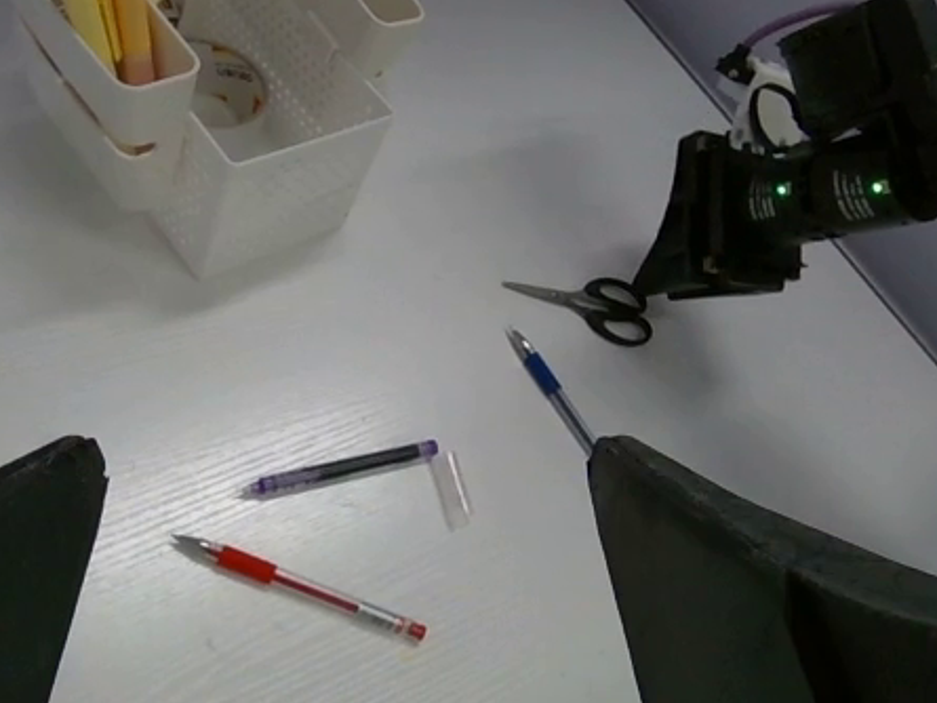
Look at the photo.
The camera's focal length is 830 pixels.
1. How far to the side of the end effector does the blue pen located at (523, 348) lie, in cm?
10.5 right
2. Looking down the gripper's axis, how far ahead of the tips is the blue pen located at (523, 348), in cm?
27.4
